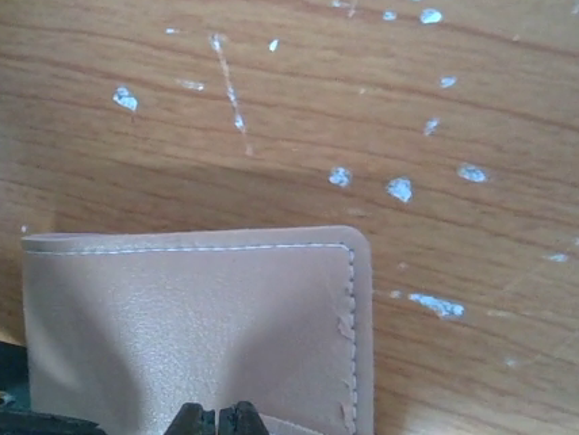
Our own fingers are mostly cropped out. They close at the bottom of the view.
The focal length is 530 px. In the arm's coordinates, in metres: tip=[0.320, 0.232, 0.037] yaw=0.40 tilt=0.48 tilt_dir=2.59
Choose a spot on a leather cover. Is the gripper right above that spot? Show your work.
Leather cover: at (144, 325)
Where the gripper would land: (257, 373)
Offset right in the image ≈ -0.017 m
Offset up in the image ≈ 0.016 m
Image right, in the arm's axes = (cos(yaw), sin(yaw)) = (cos(0.40), sin(0.40)) = (0.921, 0.389)
Image up, in the arm's axes = (-sin(yaw), cos(yaw)) = (-0.389, 0.921)
Move = offset right × image right + offset up × image up = -0.017 × (0.921, 0.389) + 0.016 × (-0.389, 0.921) = (-0.022, 0.008) m
Target = tip + move = (0.320, 0.232) + (-0.022, 0.008) = (0.298, 0.240) m
Distance to move = √((-0.022)² + 0.008²) = 0.023 m
Lined up (within 0.02 m)? 0.023 ≥ 0.02, so no
